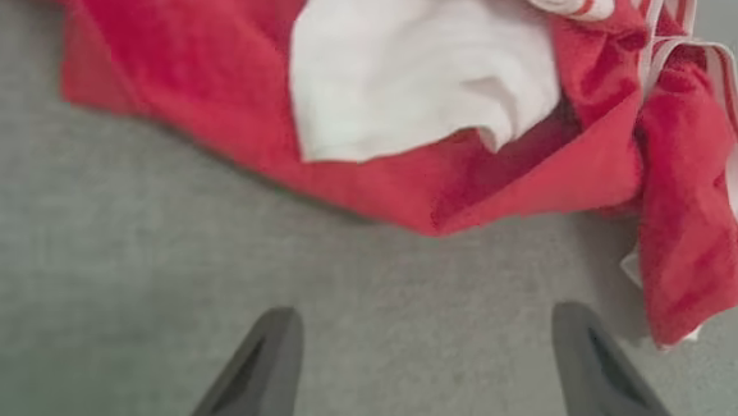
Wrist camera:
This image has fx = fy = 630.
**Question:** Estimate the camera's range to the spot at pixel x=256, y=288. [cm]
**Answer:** 15.7 cm

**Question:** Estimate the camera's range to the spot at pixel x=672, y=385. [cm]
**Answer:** 24.0 cm

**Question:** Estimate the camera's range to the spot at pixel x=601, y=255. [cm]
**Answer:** 24.0 cm

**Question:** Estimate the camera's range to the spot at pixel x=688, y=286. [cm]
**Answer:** 20.7 cm

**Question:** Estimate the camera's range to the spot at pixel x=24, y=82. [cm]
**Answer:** 14.6 cm

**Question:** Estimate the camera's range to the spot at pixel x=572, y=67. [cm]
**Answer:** 18.5 cm

